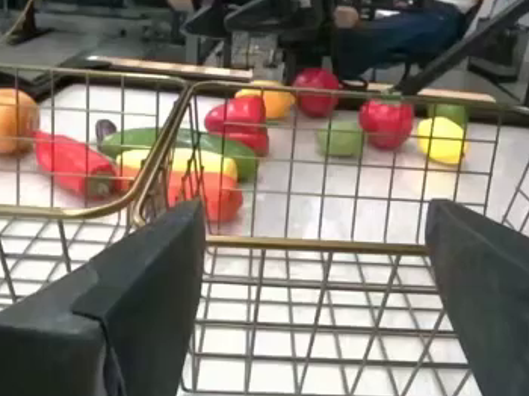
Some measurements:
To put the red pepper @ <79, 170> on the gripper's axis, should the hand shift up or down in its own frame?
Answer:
down
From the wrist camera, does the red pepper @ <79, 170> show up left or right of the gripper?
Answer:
left
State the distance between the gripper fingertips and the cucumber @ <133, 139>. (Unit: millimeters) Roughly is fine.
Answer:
437
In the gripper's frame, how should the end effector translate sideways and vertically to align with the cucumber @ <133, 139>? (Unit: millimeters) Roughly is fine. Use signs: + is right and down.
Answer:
[-156, 122]
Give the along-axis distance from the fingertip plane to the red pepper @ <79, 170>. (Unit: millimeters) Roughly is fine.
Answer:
318
